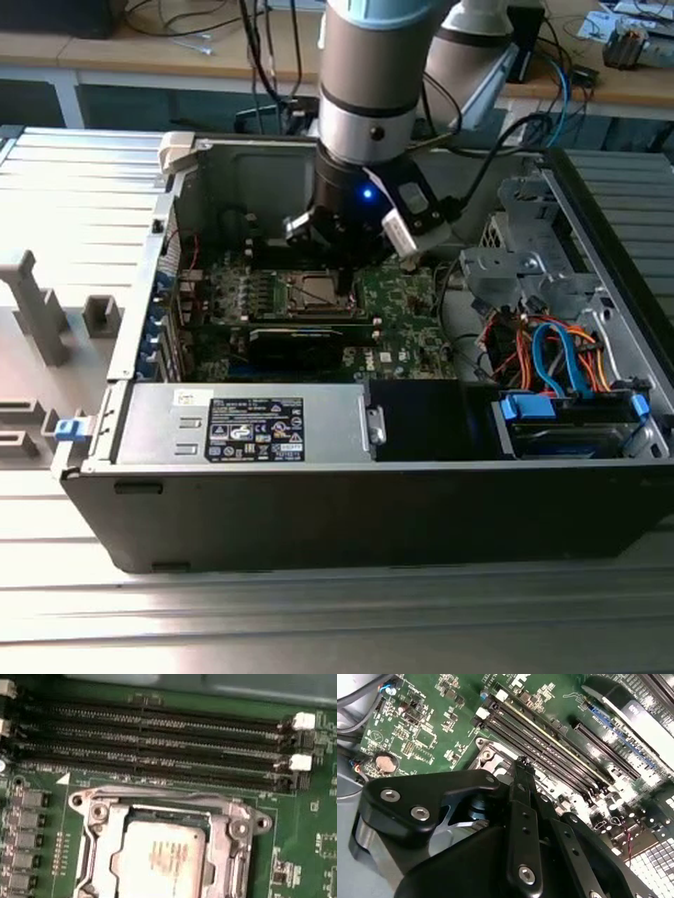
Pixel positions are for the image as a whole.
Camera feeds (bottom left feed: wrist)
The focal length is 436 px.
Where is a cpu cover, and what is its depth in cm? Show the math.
Pixel: (231, 860)
Endpoints: (78, 858), (247, 876)
Apparent span = sqrt((247 - 78)^2 + (876 - 858)^2) = 170 px
True span ≈ 8.4 cm
Distance = focal length * true span / apparent span = 436 * 8.4 / 170 = 21.5 cm
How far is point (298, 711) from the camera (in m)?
0.224
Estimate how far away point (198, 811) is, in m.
0.216
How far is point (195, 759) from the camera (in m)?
0.221
